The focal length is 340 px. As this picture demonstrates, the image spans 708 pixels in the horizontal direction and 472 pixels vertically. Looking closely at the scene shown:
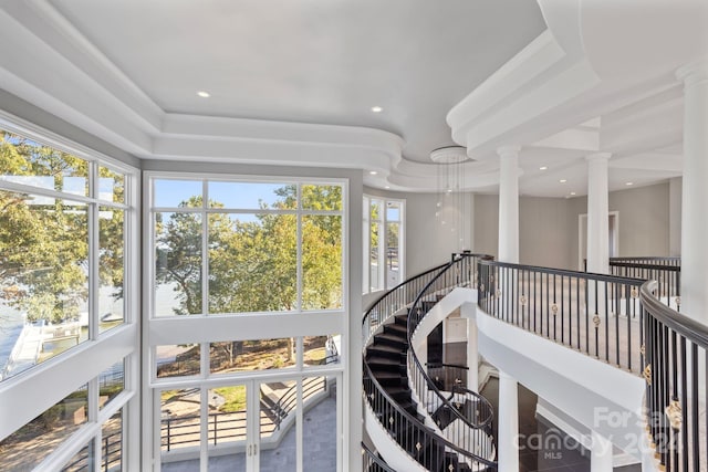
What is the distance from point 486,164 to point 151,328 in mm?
7976

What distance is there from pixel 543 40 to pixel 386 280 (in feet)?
22.5

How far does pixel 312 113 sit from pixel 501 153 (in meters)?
2.79

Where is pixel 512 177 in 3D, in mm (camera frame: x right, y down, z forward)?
(2286, -844, 4906)

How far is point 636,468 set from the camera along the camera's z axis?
6676mm

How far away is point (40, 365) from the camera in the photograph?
354 cm

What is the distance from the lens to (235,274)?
588cm

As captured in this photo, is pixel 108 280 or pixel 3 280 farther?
pixel 108 280

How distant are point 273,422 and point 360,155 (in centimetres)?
487

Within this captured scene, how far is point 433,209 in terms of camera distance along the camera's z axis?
9852 millimetres

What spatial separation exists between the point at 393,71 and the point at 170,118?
337cm

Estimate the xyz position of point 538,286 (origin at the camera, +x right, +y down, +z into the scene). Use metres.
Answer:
(4.45, 1.23, 8.23)

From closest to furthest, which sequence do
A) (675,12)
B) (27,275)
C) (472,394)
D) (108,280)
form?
(675,12), (27,275), (108,280), (472,394)

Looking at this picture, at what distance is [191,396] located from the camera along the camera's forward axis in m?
5.68

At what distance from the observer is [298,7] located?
8.80 ft

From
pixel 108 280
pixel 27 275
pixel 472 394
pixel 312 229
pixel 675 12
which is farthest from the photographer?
pixel 472 394

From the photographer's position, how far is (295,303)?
19.8 feet

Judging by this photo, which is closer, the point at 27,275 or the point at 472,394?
the point at 27,275

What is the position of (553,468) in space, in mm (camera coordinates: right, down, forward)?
(3830, 4456, 6535)

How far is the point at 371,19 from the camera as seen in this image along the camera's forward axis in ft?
9.25

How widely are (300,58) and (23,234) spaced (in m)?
3.32

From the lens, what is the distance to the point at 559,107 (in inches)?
133

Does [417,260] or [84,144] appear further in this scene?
[417,260]
